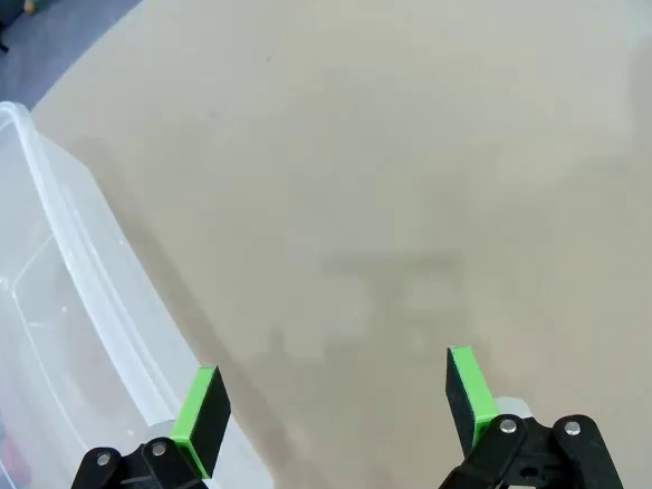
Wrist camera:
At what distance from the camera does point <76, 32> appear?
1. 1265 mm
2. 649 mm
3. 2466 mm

1

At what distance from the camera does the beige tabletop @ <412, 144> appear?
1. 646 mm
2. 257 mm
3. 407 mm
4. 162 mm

2

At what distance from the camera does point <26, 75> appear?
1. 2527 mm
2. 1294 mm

2

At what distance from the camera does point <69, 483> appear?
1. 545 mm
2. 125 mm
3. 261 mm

3

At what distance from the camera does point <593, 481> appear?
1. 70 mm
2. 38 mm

1

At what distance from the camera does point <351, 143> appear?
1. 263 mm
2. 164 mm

1

